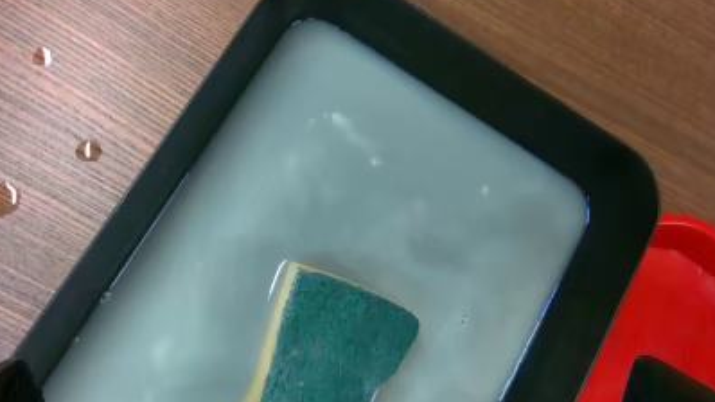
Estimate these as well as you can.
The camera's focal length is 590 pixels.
The point at column 554, row 250 is at a depth of 279mm.
Taking the point at column 387, row 320 as the reference, the point at column 694, row 58 is farther away by 86mm.
The photo places the point at column 207, row 375 at a depth of 240mm.
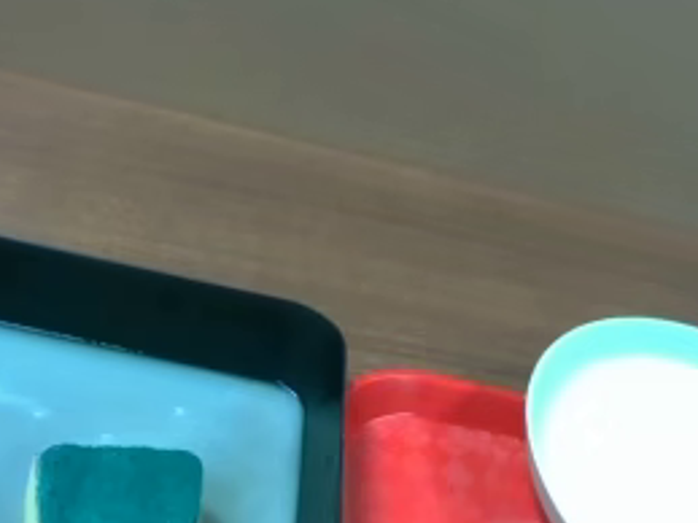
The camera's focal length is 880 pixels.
The point at column 693, row 155 is at a depth of 626mm.
Taking the point at column 650, row 427 as the reference, the point at column 664, row 144 is farther away by 214mm.
The photo places the point at column 370, row 206 at a depth of 565mm.
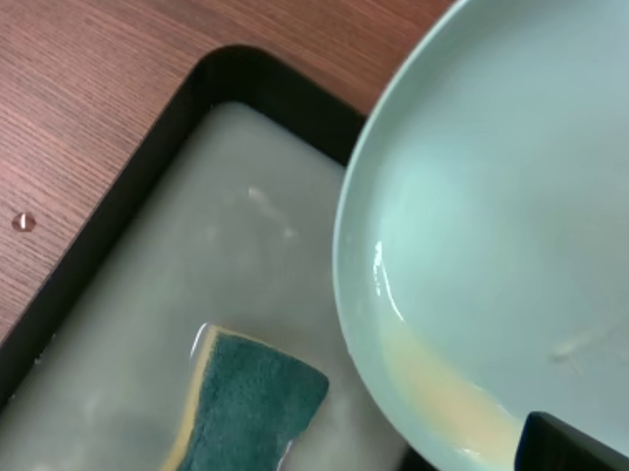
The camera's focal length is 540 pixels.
The point at column 176, row 121 is at a depth of 239mm.
The photo places the point at column 110, row 254 at a depth of 242mm.
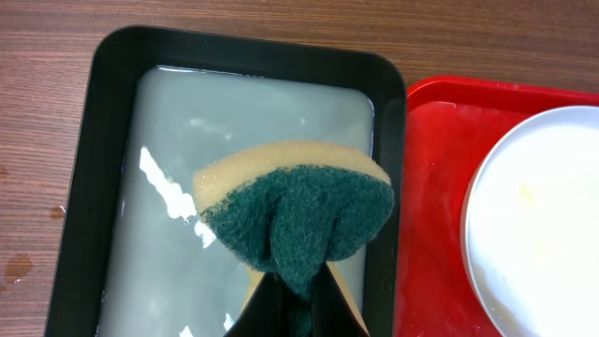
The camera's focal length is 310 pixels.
The point at column 157, row 200 is at a depth of 207mm.
The photo places the point at column 457, row 74 at a depth of 236mm.
